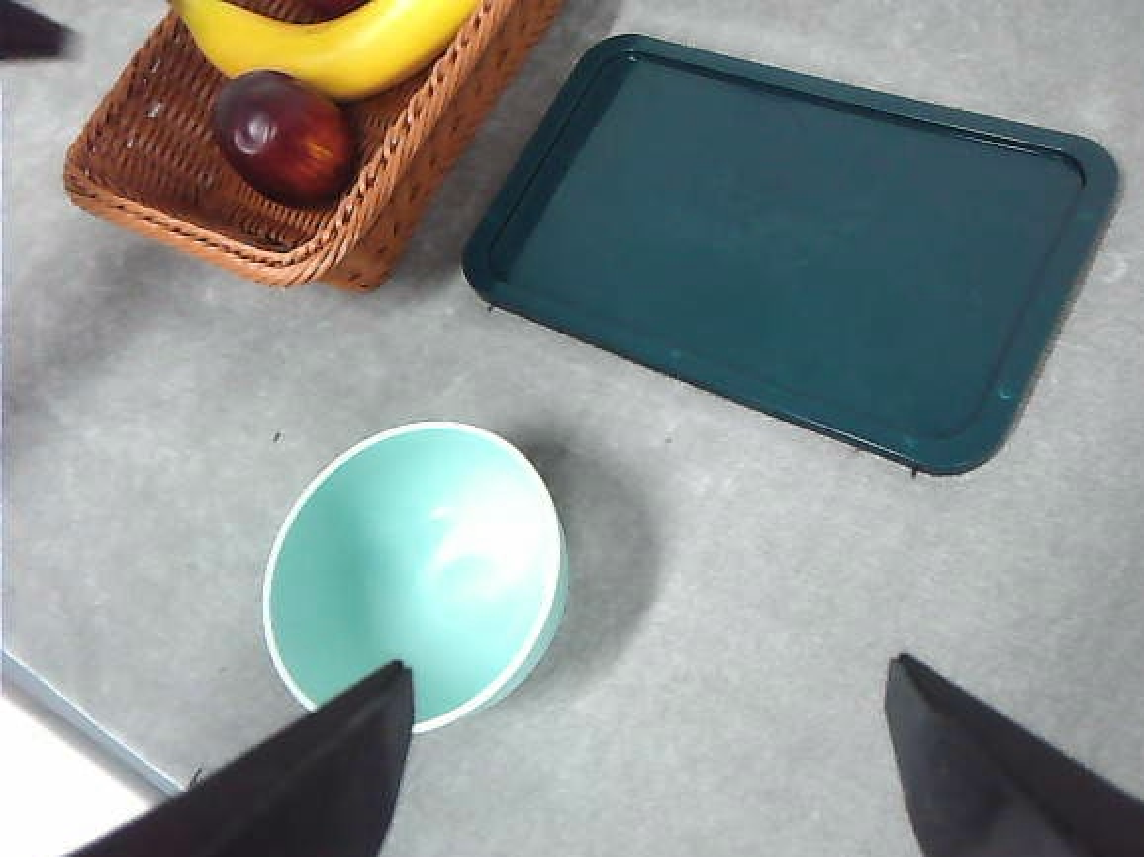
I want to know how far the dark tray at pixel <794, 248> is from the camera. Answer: 40.2 cm
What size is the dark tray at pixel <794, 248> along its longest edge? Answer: 27.1 cm
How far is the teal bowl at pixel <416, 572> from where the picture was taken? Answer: 38.8 cm
